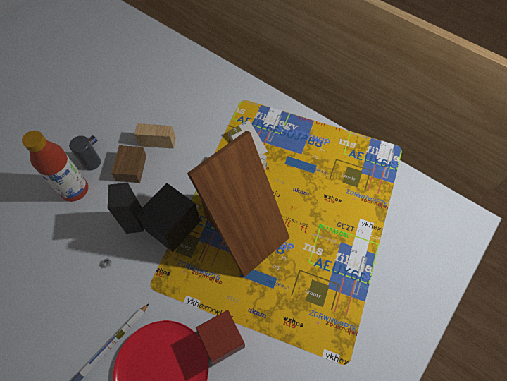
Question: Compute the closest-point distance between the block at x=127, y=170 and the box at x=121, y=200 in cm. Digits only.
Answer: 5.7

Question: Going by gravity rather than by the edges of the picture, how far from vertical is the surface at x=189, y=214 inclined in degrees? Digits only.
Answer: 1

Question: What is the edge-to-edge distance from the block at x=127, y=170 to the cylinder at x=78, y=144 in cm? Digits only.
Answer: 3.8

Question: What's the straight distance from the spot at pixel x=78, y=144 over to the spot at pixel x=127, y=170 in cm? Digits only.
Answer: 9.4

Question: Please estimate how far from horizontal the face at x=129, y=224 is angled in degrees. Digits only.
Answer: 90

